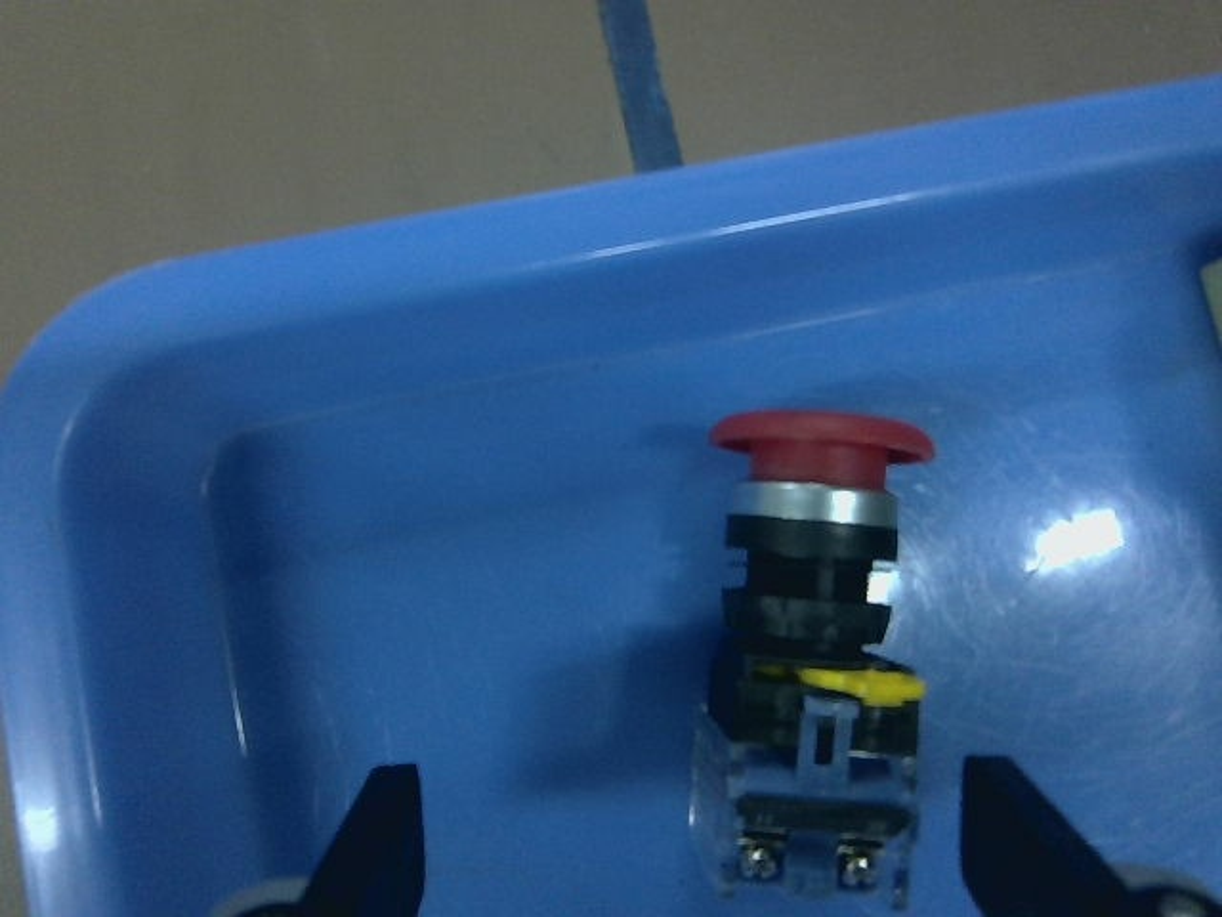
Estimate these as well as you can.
**What is the longest dimension of the red cap, in mm? Number only.**
41

**Ignore everything else; how wide is the red cap, in mm? Number only.**
13

